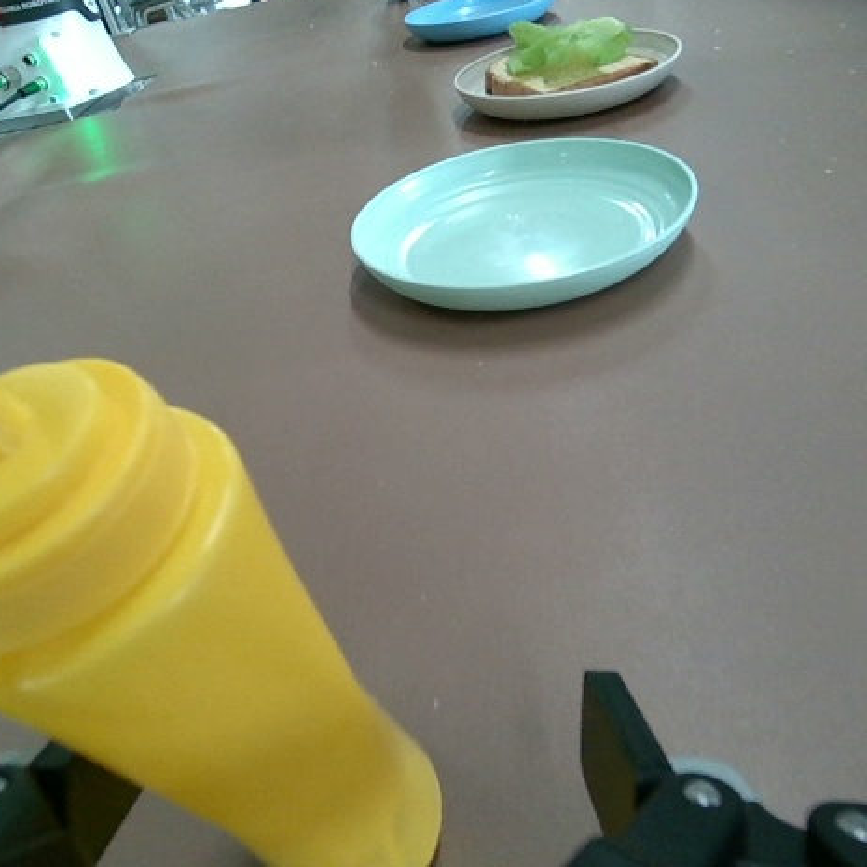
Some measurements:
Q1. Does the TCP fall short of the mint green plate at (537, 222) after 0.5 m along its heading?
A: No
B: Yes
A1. A

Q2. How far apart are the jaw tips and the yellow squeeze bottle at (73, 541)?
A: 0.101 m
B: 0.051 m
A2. A

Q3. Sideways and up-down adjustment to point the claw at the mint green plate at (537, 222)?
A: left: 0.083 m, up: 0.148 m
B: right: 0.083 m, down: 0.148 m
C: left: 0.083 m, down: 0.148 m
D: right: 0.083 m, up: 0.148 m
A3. D

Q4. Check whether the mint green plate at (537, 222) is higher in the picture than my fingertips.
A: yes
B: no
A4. A

